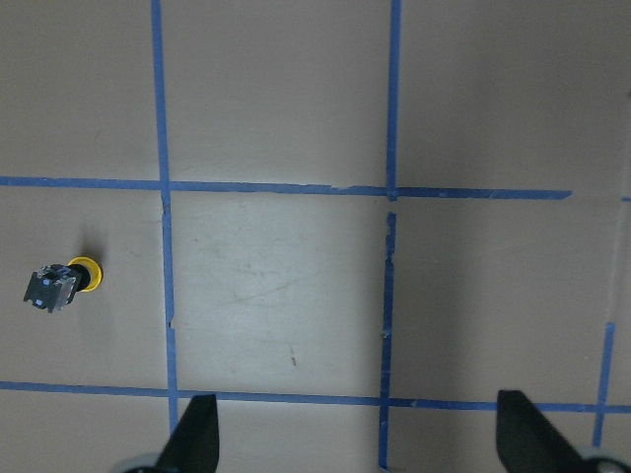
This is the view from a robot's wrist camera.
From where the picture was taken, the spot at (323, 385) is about 20.3 inches away.
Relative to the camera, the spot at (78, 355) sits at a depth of 20.4 inches.
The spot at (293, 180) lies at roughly 18.9 inches from the camera.
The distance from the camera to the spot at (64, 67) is 18.4 inches.
